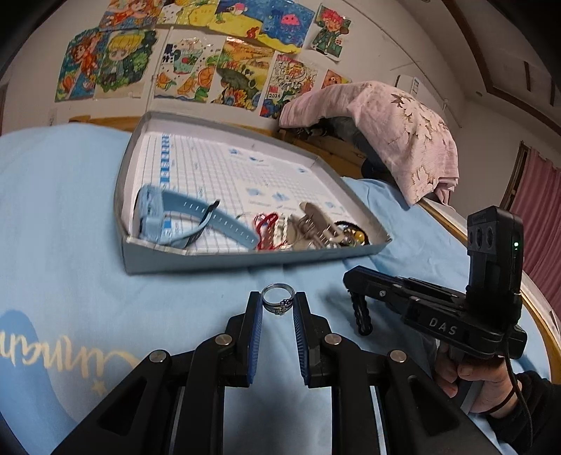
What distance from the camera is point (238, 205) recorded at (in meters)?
0.228

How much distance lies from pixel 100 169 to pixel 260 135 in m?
0.280

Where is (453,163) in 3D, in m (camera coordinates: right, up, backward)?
(0.600, 0.274, -0.516)

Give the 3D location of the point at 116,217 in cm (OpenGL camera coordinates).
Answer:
(-10.6, 1.8, -11.2)

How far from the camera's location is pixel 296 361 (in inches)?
5.29

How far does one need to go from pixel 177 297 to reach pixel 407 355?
13.9 centimetres

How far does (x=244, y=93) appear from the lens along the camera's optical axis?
2.816 feet

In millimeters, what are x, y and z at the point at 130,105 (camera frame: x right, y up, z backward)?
(-659, 623, -649)

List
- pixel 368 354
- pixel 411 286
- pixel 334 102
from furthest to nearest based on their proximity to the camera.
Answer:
pixel 334 102, pixel 411 286, pixel 368 354

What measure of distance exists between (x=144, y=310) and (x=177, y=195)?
92mm

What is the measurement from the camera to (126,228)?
0.113m

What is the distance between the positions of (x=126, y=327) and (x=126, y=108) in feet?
3.414

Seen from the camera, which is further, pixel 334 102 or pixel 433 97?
pixel 433 97

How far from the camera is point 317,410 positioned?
0.338 feet

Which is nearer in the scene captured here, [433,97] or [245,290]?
[245,290]

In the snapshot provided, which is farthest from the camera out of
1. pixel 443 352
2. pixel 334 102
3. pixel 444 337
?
pixel 334 102

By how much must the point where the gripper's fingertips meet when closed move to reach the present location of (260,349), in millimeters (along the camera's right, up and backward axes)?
(-11, -37, -4)

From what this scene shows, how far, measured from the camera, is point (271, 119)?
100.2 cm

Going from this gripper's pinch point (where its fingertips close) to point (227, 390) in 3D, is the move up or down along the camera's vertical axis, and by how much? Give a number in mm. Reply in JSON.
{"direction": "down", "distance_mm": 51}

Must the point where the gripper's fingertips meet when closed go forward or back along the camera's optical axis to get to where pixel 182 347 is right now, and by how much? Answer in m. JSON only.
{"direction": "back", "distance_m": 0.019}

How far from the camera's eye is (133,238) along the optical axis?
4.31 inches

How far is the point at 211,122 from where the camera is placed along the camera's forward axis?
0.972ft

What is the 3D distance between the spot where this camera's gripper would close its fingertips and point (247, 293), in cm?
4.4

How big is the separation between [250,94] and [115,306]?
1.094 metres

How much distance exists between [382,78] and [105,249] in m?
1.712

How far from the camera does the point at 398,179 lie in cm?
46.5

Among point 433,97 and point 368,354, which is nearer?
point 368,354
